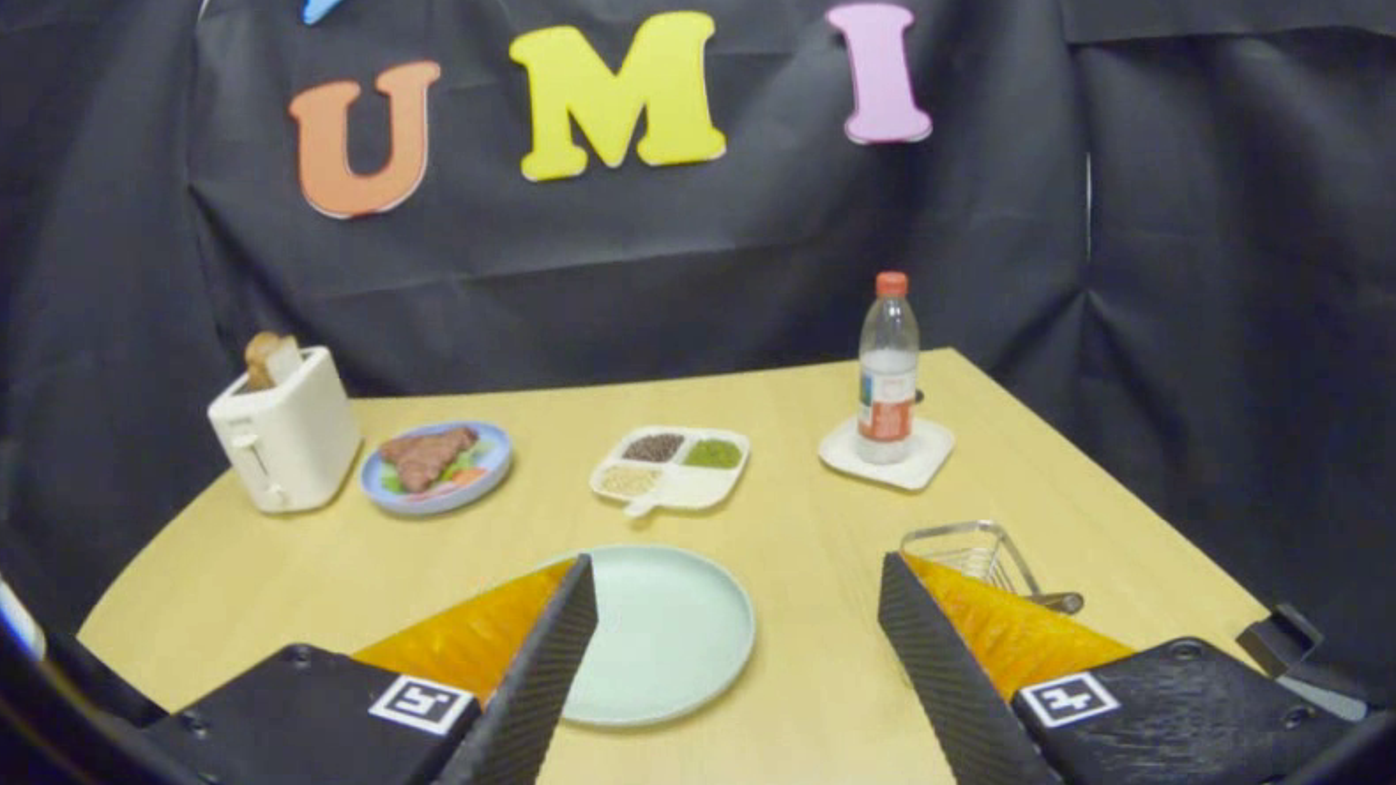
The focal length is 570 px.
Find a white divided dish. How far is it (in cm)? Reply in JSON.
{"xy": [670, 467], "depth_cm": 60.9}
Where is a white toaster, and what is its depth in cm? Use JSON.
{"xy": [287, 432], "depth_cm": 45.3}
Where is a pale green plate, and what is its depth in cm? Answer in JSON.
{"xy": [665, 635], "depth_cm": 36.2}
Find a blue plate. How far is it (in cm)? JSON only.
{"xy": [437, 467], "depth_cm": 57.0}
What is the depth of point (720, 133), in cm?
92.8
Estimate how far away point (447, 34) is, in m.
0.778
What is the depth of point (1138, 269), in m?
0.871
